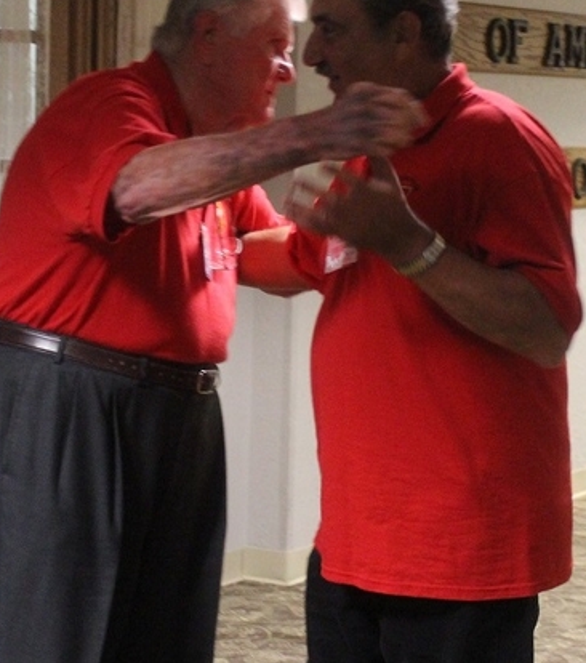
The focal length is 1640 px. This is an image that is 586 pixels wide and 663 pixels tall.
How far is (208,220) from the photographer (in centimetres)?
253

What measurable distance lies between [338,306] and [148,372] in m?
0.30

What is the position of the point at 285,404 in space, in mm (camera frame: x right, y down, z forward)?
(-22, 221, 4977)

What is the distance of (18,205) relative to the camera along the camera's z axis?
7.73 ft

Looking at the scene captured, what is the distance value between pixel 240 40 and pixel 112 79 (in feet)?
0.65

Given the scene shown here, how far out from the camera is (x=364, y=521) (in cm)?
227

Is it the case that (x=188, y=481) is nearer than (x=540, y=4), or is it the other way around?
(x=188, y=481)

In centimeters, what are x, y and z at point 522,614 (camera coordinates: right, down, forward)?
(32, 39, 230)

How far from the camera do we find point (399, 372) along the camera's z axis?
2.24 meters

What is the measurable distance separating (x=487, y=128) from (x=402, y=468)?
1.56 feet

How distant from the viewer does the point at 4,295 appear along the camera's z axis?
7.79 ft

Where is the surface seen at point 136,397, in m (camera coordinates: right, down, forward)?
(-0.23, 0.10, 2.39)

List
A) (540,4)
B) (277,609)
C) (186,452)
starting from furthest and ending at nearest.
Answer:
(540,4) → (277,609) → (186,452)

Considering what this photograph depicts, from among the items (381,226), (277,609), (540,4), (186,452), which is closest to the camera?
(381,226)

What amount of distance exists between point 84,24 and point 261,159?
2.43 metres

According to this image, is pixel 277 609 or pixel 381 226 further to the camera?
pixel 277 609

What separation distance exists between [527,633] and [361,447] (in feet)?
1.17

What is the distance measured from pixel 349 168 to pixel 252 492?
9.69 feet

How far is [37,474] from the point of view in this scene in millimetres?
2365

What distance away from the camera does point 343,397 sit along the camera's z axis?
230cm

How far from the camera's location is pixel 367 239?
205 cm

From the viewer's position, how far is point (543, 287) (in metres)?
2.15
